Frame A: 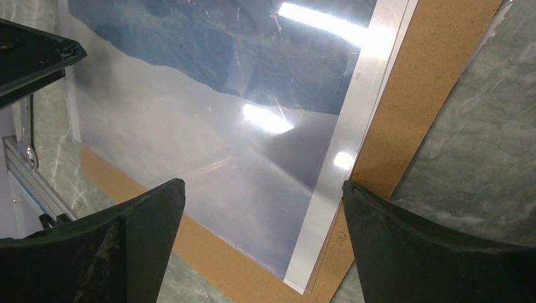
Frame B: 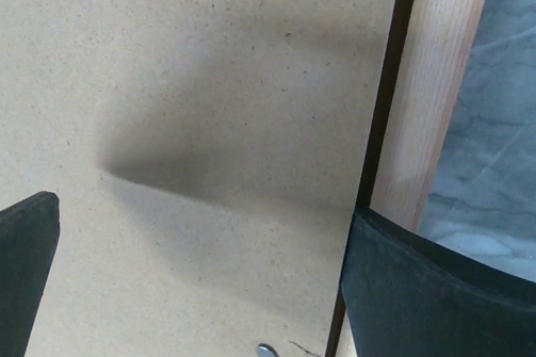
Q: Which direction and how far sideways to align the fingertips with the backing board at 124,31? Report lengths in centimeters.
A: 2.0cm left.
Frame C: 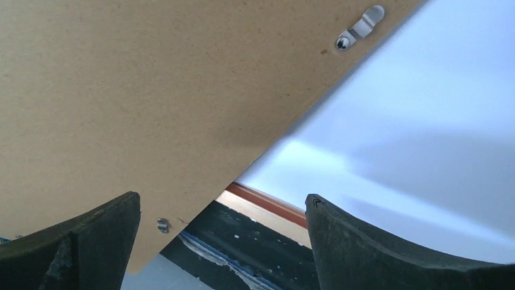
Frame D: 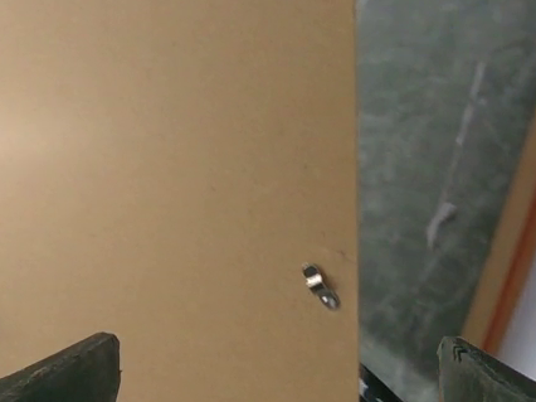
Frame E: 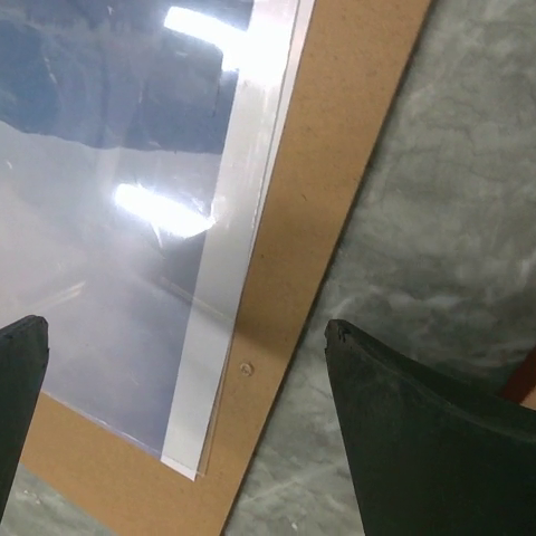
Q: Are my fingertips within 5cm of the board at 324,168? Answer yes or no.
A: No.
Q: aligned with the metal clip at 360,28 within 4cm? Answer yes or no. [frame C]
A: No.
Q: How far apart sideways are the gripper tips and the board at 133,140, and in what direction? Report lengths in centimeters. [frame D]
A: 6.7cm left.
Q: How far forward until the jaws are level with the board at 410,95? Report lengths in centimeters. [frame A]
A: 1.7cm.
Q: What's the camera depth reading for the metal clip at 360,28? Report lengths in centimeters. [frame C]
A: 13.5cm.
